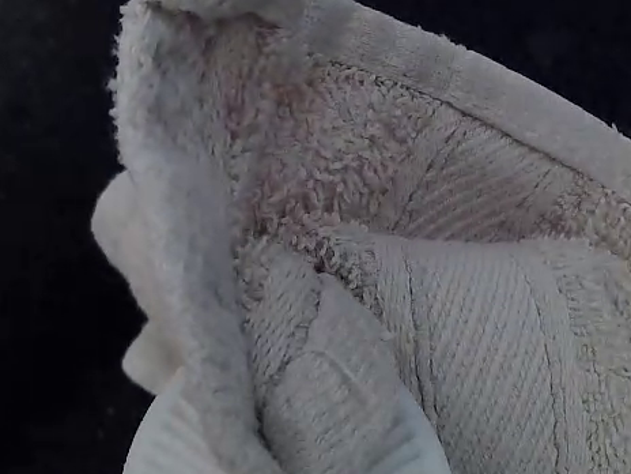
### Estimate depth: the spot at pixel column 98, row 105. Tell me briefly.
The camera is 239 millimeters from the spot at pixel column 98, row 105.

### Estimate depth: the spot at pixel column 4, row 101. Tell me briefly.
The camera is 256 millimeters from the spot at pixel column 4, row 101.

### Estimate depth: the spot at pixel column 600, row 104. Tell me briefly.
The camera is 185 millimeters from the spot at pixel column 600, row 104.

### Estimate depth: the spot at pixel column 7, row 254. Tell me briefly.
The camera is 228 millimeters from the spot at pixel column 7, row 254.

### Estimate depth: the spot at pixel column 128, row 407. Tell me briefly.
The camera is 194 millimeters from the spot at pixel column 128, row 407.

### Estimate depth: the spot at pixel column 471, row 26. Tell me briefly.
The camera is 206 millimeters from the spot at pixel column 471, row 26.

